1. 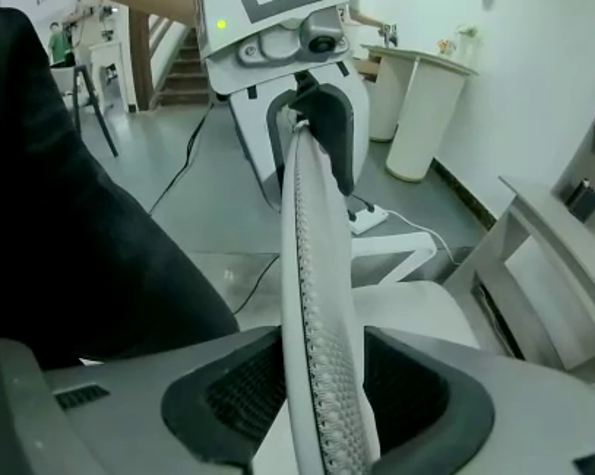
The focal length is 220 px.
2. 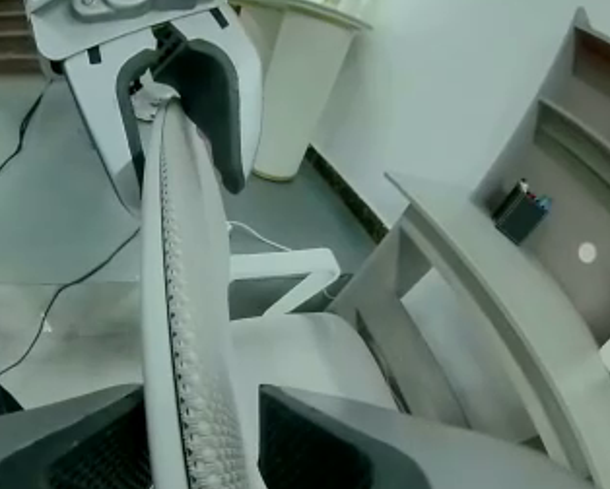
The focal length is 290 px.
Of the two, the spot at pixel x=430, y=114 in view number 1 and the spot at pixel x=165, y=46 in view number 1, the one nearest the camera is the spot at pixel x=430, y=114 in view number 1.
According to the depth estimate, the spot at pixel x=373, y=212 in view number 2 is 1.30 meters from the camera.
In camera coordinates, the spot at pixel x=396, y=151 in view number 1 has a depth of 1.21 meters.
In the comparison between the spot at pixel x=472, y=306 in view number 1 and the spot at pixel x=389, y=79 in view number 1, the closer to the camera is the spot at pixel x=472, y=306 in view number 1.
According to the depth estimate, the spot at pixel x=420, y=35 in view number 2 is 1.04 meters from the camera.
